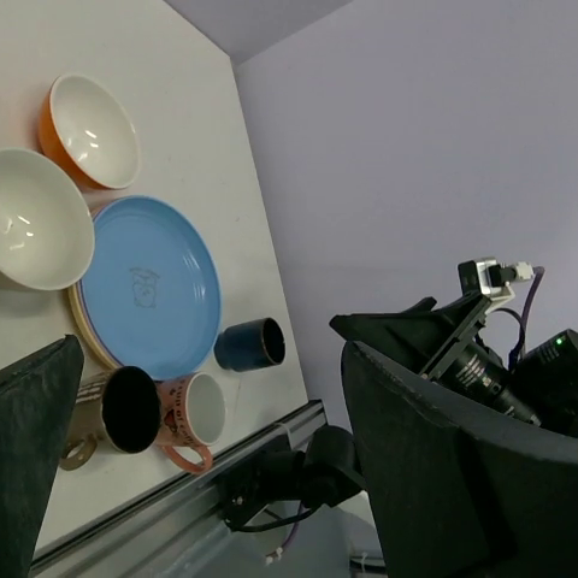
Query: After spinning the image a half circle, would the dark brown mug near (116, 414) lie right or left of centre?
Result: Right
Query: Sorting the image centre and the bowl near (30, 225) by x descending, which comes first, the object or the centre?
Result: The centre
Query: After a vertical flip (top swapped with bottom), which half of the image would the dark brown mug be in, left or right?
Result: Left
